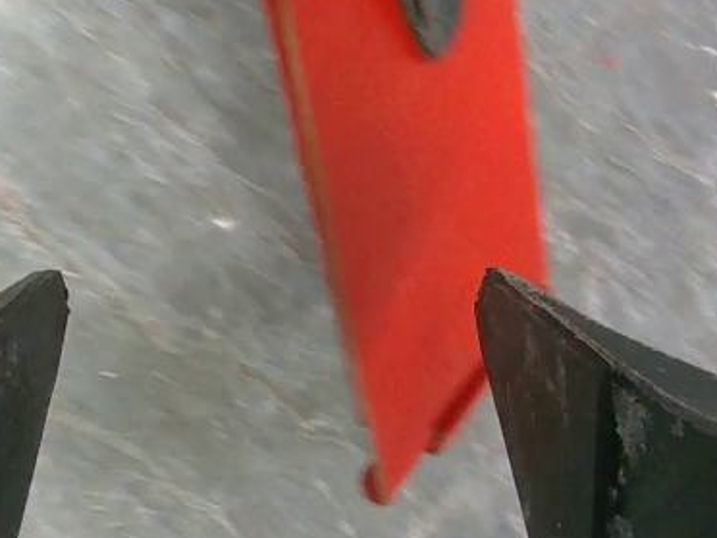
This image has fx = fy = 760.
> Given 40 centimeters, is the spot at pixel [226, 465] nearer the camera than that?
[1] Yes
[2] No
1
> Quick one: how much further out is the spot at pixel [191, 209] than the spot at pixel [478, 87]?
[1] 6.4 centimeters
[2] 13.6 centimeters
1
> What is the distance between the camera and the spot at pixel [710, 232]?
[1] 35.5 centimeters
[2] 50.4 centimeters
1
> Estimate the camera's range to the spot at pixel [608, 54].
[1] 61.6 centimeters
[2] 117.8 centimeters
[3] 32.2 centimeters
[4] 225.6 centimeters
3
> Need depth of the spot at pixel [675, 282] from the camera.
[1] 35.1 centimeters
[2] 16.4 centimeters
1
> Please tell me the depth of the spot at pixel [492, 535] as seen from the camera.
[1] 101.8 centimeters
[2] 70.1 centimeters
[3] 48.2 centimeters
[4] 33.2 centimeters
4
